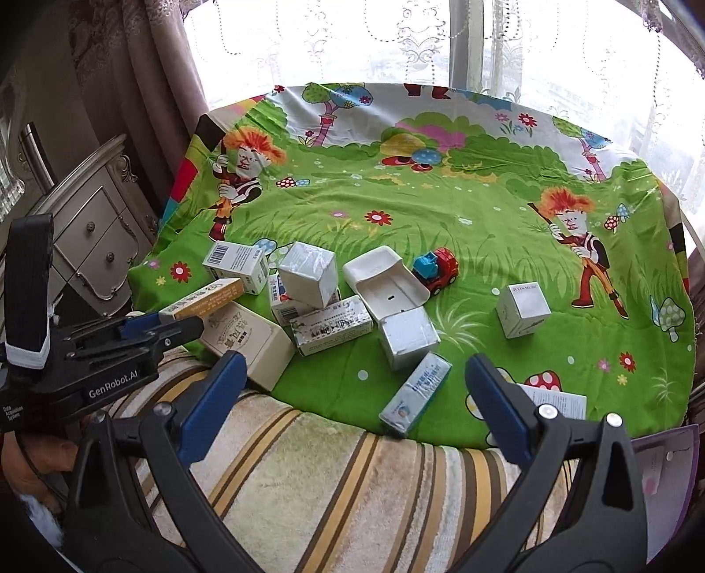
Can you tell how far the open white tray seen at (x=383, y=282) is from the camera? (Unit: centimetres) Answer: 30.1 cm
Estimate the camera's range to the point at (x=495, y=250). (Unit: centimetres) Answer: 32.3 cm
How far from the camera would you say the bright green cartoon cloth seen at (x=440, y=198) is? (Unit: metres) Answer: 0.408 m
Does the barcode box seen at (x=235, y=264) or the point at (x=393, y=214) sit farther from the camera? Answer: the point at (x=393, y=214)
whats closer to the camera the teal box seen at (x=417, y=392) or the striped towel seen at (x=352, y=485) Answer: the striped towel
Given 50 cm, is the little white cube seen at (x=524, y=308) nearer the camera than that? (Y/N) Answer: Y
